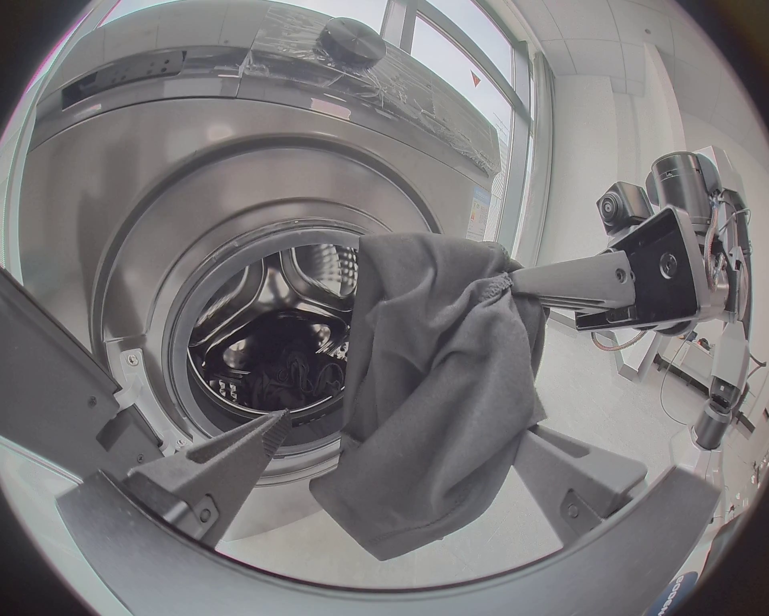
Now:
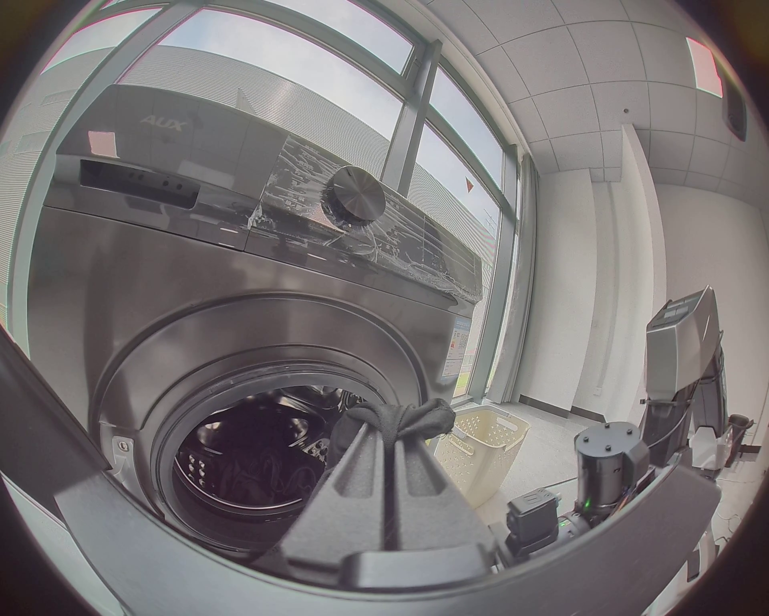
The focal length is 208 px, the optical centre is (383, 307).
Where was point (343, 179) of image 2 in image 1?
[336, 27]
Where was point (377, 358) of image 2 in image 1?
[395, 218]
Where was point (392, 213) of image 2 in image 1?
[394, 63]
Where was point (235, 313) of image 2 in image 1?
[232, 164]
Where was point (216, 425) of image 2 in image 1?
[242, 344]
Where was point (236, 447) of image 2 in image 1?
[263, 361]
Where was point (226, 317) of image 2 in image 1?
[222, 172]
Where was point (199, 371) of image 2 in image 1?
[198, 240]
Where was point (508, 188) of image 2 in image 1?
[519, 86]
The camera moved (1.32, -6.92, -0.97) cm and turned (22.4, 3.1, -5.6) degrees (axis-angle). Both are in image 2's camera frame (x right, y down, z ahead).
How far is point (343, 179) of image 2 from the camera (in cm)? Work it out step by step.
Match in image 1: (336, 27)
Lens distortion: too large to triangulate
Estimated depth: about 17.2 cm
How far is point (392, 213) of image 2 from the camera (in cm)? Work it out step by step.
Match in image 1: (394, 63)
Lens distortion: too large to triangulate
Estimated depth: about 22.9 cm
